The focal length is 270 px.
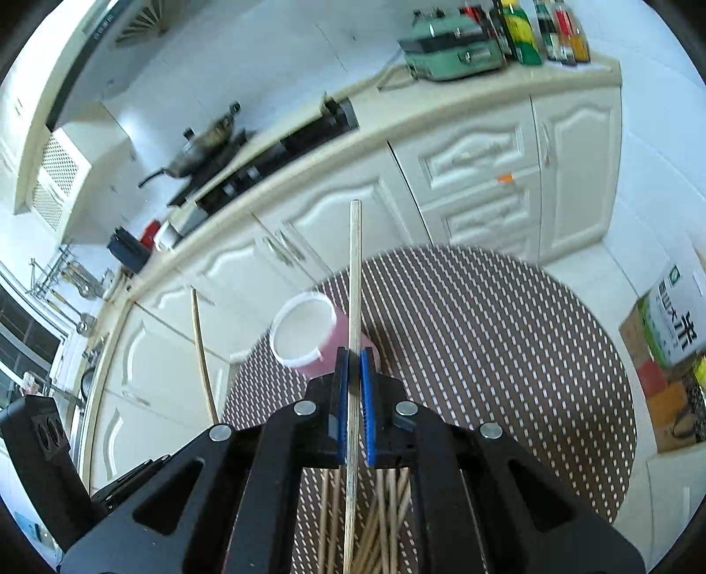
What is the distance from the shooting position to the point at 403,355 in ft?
1.010

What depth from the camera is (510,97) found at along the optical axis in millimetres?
437

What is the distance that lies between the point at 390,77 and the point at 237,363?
155.9 cm

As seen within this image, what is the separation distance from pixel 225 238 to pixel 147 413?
31.96 inches

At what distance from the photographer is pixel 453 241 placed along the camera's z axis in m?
0.795

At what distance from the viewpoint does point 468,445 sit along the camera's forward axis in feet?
0.206

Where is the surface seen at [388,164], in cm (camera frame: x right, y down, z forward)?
(8.6, -29.1, 59.6)

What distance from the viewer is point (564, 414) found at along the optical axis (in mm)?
180

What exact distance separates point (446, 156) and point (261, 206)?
48.5cm

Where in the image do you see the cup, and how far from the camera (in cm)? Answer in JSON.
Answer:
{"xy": [309, 336], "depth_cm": 26.8}

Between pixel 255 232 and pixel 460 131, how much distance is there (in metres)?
0.600

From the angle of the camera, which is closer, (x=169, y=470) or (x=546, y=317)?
(x=169, y=470)

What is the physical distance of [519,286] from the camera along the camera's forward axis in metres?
0.281

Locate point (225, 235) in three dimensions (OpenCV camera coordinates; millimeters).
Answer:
(-367, -153, 719)

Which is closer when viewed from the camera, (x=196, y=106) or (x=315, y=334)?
(x=315, y=334)

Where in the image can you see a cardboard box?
[666,336]

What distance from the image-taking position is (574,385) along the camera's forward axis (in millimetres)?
189

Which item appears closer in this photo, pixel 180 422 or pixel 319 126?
pixel 319 126

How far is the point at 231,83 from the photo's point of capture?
0.784 m
